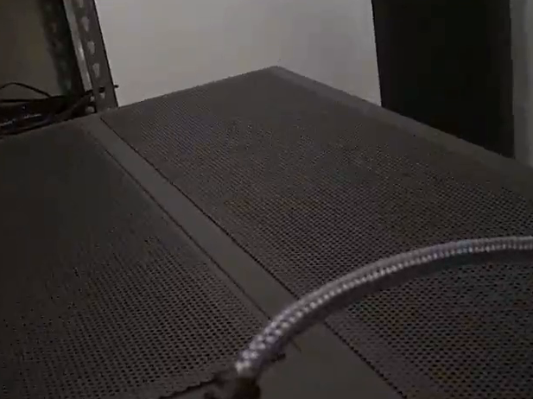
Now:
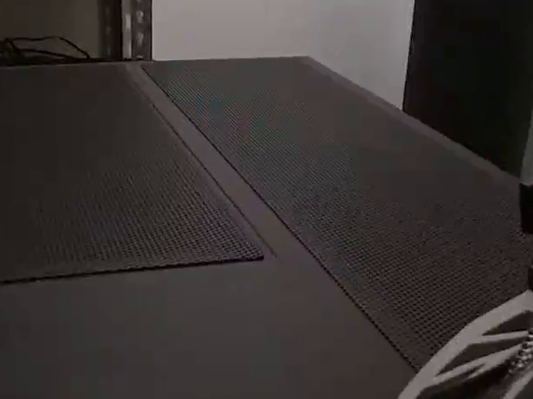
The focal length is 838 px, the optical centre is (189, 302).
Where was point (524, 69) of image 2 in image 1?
[495, 10]
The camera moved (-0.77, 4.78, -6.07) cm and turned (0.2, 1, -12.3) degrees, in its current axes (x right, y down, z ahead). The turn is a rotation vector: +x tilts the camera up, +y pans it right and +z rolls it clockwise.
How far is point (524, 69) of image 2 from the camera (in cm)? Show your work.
Match in image 1: (495, 10)
Lens distortion: too large to triangulate
Depth by eye ≈ 170.0 cm
